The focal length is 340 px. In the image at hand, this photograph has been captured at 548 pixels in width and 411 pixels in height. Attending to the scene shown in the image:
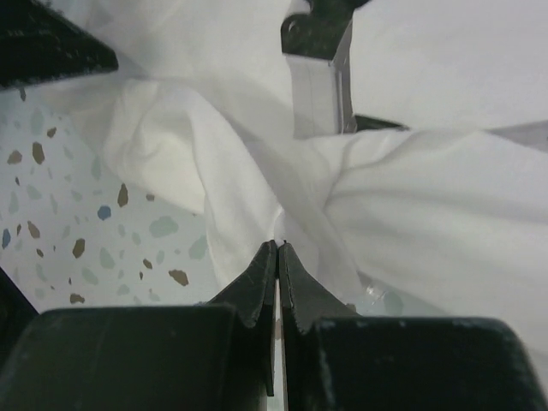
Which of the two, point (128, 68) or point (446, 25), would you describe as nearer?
point (446, 25)

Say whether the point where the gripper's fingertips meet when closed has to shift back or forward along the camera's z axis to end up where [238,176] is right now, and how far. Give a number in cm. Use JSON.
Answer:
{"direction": "forward", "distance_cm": 3.4}

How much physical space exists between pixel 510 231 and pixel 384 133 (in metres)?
0.09

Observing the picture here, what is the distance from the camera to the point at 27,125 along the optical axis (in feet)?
1.02

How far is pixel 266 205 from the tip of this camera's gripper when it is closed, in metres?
0.03

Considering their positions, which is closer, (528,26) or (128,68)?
(528,26)

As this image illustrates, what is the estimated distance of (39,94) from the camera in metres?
0.30

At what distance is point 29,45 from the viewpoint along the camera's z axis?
17.7cm

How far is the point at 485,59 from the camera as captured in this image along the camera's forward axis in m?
0.17

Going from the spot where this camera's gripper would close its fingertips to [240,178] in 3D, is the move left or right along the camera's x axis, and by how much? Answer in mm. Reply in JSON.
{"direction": "left", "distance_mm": 21}

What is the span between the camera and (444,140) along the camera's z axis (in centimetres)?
18.5

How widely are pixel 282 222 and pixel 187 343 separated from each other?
0.13 metres

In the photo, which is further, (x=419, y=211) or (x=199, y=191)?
(x=199, y=191)

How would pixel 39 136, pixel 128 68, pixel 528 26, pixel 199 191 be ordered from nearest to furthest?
pixel 528 26, pixel 199 191, pixel 128 68, pixel 39 136

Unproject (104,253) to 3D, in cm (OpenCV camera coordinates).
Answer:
(-15.2, 3.6, 28.7)

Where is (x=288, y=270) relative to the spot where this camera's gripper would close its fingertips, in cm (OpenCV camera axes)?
(0.4, 0.1, -4.2)

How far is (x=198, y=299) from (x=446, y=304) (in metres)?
0.17

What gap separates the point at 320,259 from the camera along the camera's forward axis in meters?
0.20

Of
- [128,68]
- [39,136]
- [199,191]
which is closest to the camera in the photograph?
[199,191]

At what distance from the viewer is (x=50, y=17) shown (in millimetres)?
181

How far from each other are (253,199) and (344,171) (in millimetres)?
61

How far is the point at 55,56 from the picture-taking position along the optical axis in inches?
7.30

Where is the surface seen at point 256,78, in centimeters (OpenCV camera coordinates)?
(-1.6, -8.8, 22.4)

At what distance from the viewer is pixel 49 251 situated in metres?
0.31

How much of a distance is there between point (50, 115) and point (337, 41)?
0.26 metres

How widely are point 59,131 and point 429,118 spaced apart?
0.30 metres

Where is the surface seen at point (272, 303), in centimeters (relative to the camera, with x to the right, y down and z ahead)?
(-0.2, 2.3, 8.5)
